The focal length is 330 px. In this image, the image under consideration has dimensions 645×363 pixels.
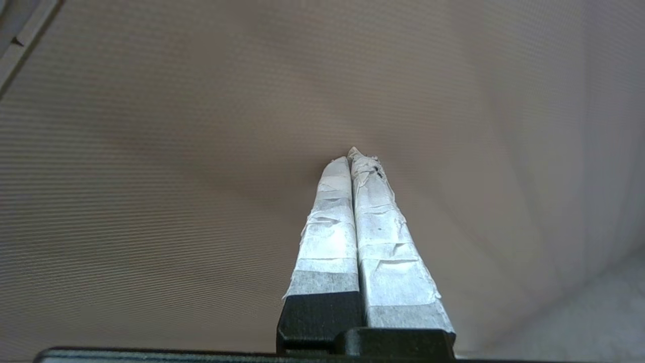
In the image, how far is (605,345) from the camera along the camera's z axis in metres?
0.619
